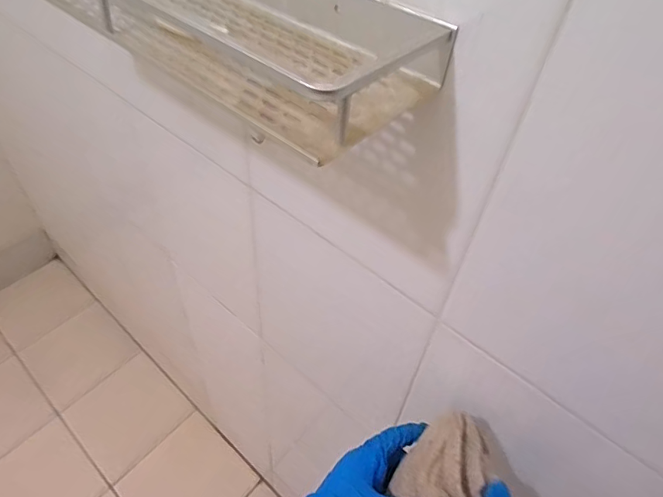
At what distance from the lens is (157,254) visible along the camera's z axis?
195.8cm

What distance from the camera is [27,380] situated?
1698 mm

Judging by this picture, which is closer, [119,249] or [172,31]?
[172,31]

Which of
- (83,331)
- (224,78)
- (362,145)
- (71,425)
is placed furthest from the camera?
(83,331)

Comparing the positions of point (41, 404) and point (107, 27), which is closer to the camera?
point (107, 27)

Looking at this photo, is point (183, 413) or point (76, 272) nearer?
point (183, 413)

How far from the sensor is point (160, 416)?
5.266 feet

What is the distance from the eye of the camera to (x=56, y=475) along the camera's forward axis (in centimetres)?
153.4

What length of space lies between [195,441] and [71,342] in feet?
2.169

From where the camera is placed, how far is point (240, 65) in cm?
28.5

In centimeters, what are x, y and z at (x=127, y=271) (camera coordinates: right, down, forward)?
(-86.0, 8.7, 196.3)

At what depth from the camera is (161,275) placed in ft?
6.176

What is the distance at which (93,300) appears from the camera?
1923 mm

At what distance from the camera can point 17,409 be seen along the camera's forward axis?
1.609 m

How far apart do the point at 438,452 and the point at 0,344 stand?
6.388 feet

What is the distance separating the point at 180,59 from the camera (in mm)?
285

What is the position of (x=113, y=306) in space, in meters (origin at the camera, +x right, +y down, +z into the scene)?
(-0.889, 0.225, 1.906)

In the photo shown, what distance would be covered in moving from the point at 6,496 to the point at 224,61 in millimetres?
1740

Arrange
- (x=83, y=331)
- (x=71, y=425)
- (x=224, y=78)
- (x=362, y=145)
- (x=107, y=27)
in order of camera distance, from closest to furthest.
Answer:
(x=224, y=78), (x=107, y=27), (x=362, y=145), (x=71, y=425), (x=83, y=331)

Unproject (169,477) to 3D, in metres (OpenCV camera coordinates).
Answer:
(-0.522, 0.733, 1.554)

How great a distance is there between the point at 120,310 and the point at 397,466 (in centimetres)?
172.9

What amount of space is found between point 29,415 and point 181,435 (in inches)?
20.41

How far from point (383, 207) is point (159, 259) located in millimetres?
1737
